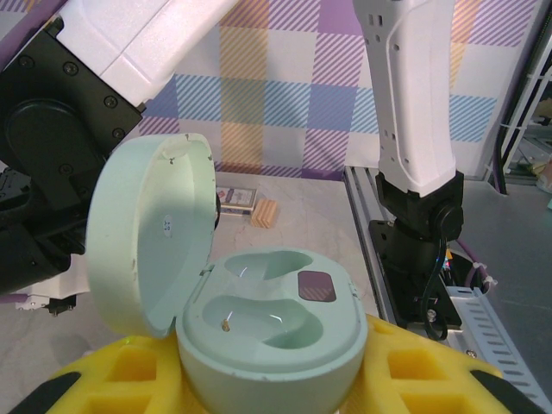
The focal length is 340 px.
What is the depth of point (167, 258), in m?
0.08
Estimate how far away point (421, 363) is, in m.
0.07
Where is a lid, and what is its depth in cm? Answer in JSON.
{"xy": [150, 228], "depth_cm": 7.2}
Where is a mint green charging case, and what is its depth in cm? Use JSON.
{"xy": [269, 321], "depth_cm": 6.8}
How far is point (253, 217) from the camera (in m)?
0.52
